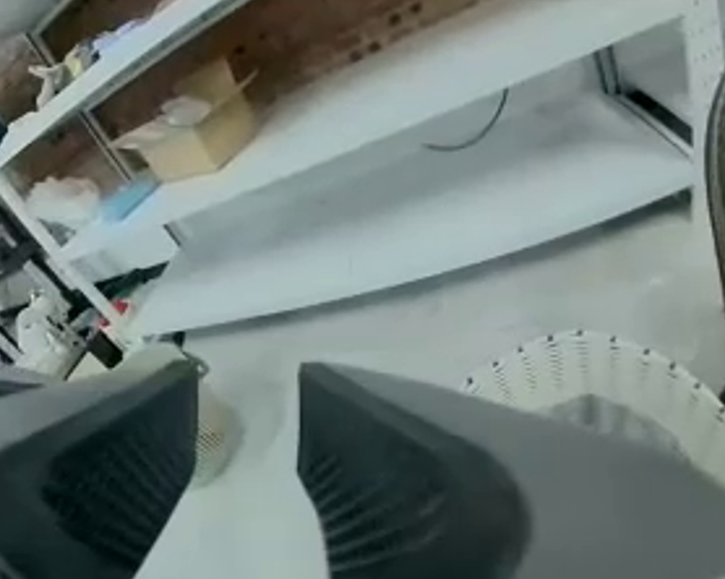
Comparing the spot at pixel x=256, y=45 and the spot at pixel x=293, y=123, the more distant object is the spot at pixel x=256, y=45.
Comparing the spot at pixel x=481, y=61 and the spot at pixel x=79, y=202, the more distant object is the spot at pixel x=79, y=202.
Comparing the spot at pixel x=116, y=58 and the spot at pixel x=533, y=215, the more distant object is the spot at pixel x=533, y=215.
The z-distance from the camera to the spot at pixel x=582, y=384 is 60.0 cm.
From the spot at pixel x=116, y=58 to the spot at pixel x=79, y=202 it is 67.8 cm.
